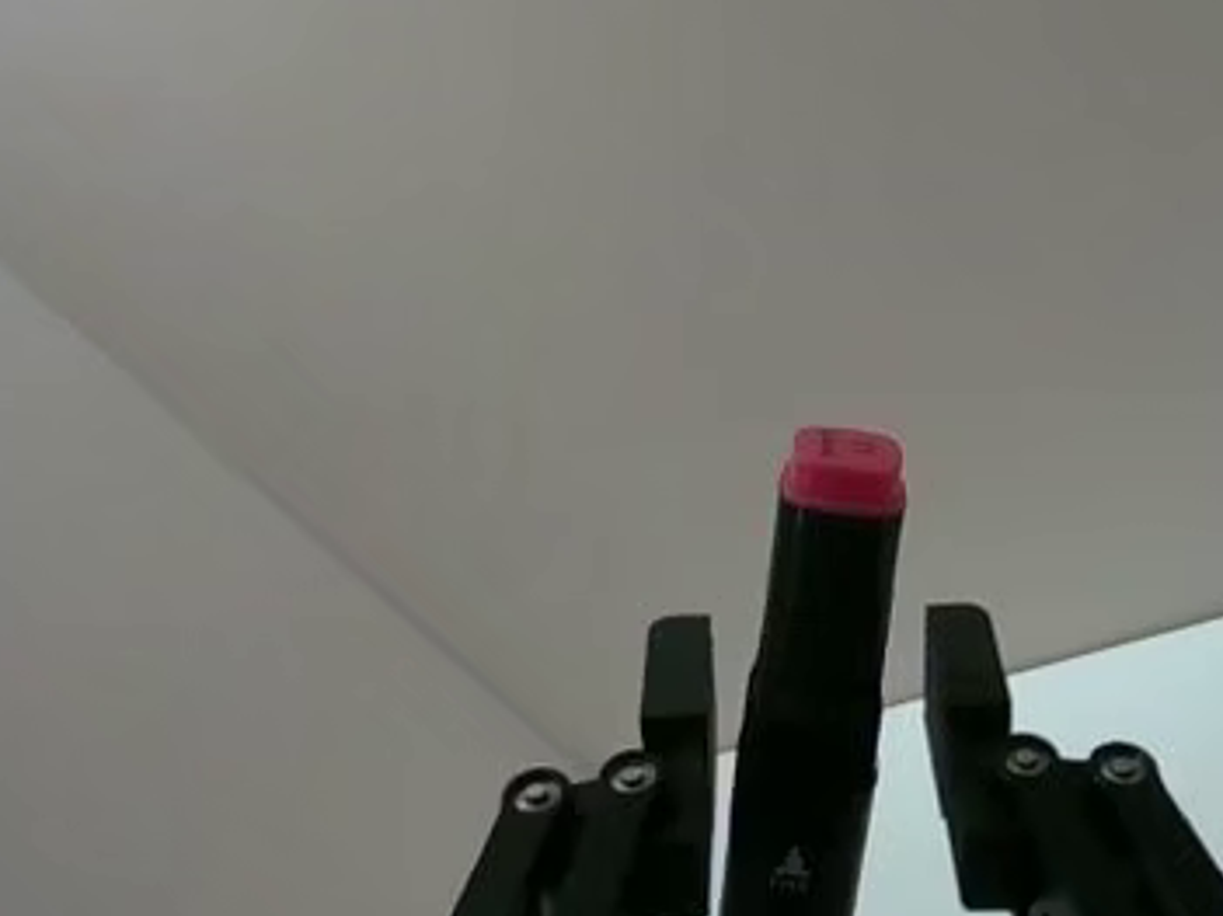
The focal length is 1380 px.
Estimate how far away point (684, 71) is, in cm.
45.5
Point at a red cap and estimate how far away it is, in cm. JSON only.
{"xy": [844, 468], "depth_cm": 15.1}
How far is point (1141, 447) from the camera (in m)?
0.467
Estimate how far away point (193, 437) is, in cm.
83.3
